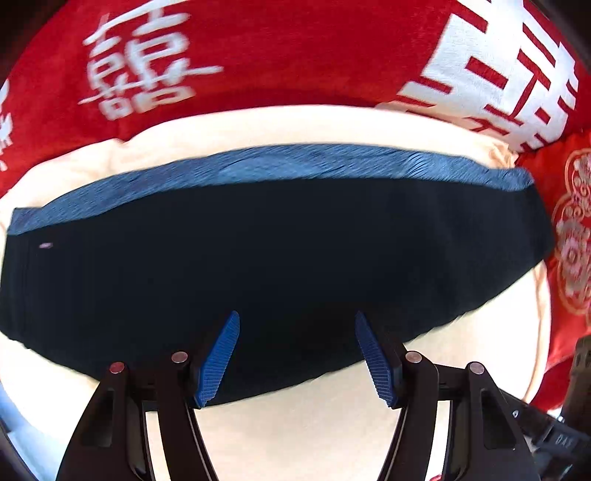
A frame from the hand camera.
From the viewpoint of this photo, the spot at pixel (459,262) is 196 mm away.
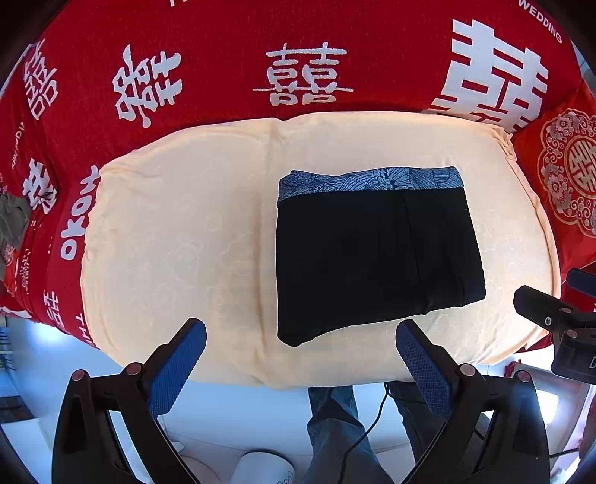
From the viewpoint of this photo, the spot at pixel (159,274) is 351 mm away.
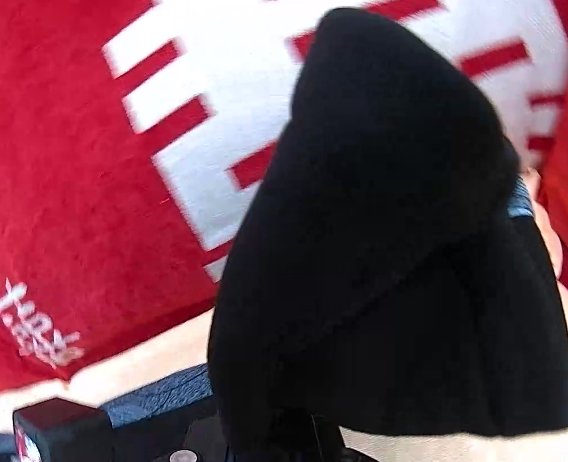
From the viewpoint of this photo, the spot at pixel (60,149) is 241 mm away.
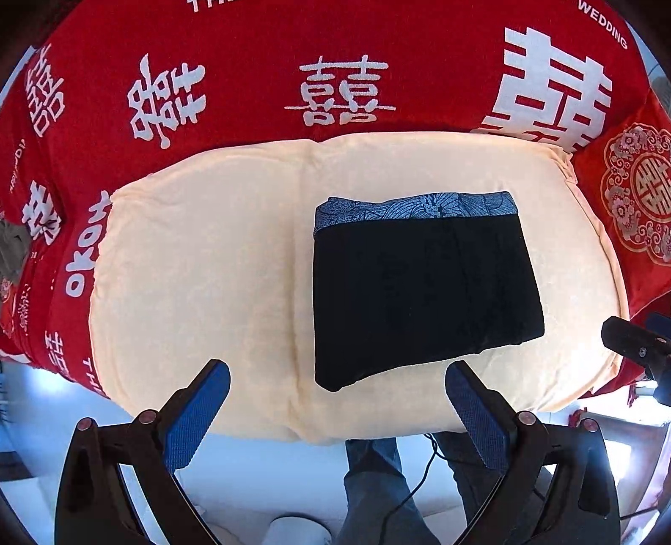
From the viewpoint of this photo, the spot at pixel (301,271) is 380 mm away.
